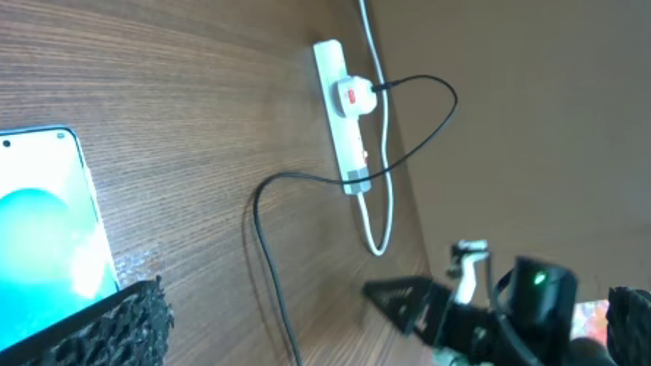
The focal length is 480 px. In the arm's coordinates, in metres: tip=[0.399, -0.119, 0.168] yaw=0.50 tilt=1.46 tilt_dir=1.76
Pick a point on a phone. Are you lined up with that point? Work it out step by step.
Phone: at (21, 248)
Spot straight below the gripper: left of the picture
Gap right in the picture ≈ 0.027 m
Gap up in the picture ≈ 0.066 m
Picture right, in the arm's axes = (cos(yaw), sin(yaw)) = (cos(0.50), sin(0.50)) = (0.878, 0.479)
Picture up, in the arm's axes = (-sin(yaw), cos(yaw)) = (-0.479, 0.878)
Move = gap right * picture right + gap up * picture up = 0.027 * (0.878, 0.479) + 0.066 * (-0.479, 0.878) = (-0.008, 0.071) m
New position = tip + move = (0.399, -0.119) + (-0.008, 0.071) = (0.391, -0.048) m
Length of the move = sqrt((-0.008)^2 + 0.071^2) = 0.071 m
Lined up (within 0.02 m)? 0.071 >= 0.02, so no
